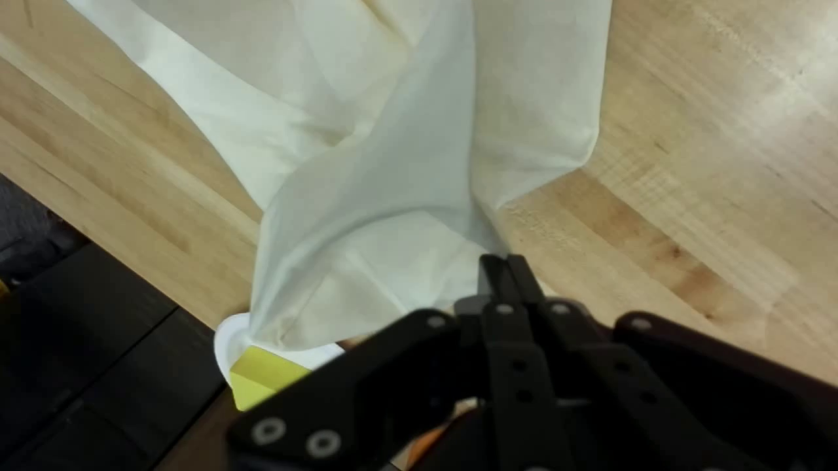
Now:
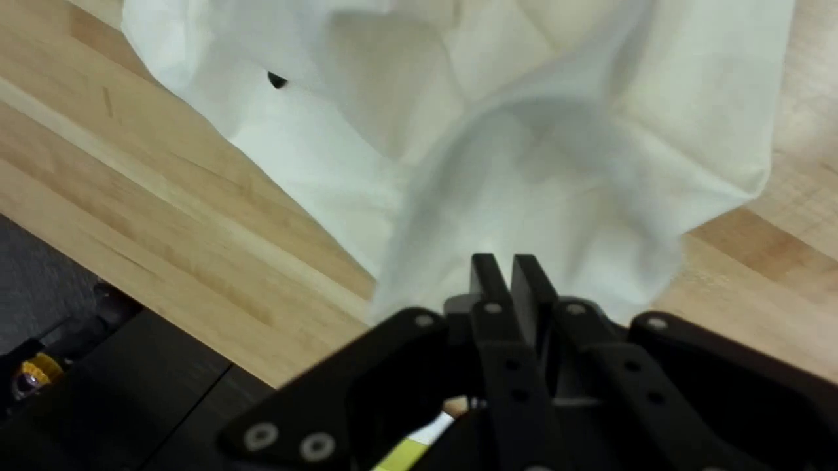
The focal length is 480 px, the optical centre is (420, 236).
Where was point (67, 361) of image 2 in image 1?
[14, 281]
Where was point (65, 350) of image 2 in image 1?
[14, 270]
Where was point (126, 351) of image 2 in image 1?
[77, 278]
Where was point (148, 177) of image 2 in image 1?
[68, 93]
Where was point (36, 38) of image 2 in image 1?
out of view
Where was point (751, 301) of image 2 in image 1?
[597, 264]
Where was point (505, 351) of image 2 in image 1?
on the gripper
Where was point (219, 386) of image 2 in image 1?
[170, 320]
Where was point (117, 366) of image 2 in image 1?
[66, 291]
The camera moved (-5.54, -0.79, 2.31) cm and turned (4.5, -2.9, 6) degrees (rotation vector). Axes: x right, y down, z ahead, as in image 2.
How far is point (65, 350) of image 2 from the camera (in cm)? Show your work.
Same point in image 1: (14, 270)
Lens distortion: small
Without the rotation = (14, 270) rotated by (-4.5, 2.9, -6) degrees = (57, 346)
Parallax in x = 57 − 65 = -8 px, too small to triangulate
Estimated depth ≈ 220.6 cm
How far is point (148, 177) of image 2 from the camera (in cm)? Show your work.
Same point in image 1: (68, 93)
Lens distortion: small
Without the rotation = (68, 93) rotated by (-4.5, 2.9, -6) degrees = (99, 171)
Parallax in x = 99 − 148 = -49 px
Pixels from centre = 99 − 420 = -321 px
Depth = (focal length × move right − pixels from centre × move ahead) / parallax = (480 × (-5.54) − (-321) × 2.31) / (-49) = (-2659.2 − (-741.51)) / (-49) = -1917.69 / (-49) = 39.1 cm
